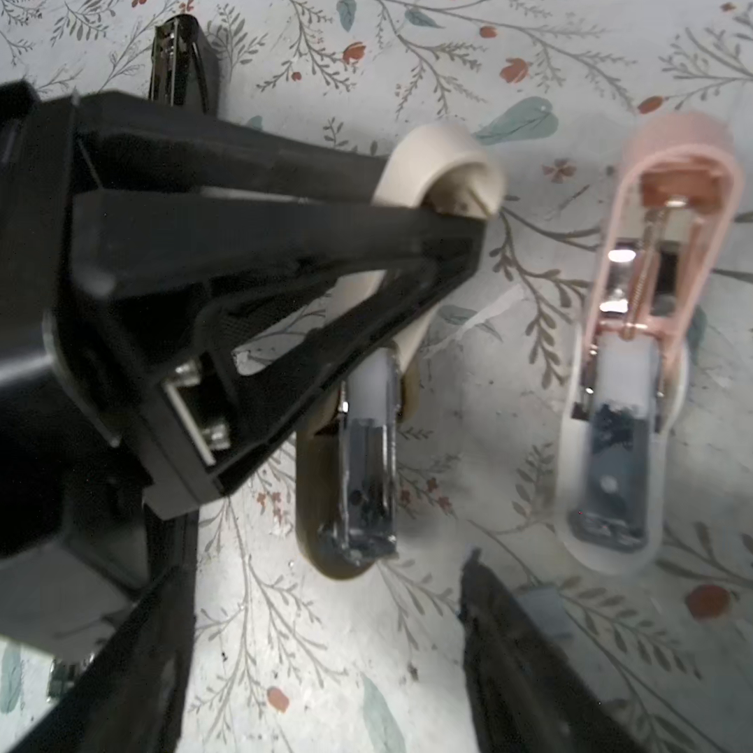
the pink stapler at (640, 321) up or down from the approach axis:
up
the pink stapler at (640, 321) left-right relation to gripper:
right
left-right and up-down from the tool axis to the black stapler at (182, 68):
left: 6.9 cm; up: 8.8 cm
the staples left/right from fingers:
right: 6.5 cm
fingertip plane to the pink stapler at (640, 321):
5.3 cm
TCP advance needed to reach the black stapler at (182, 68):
20.0 cm
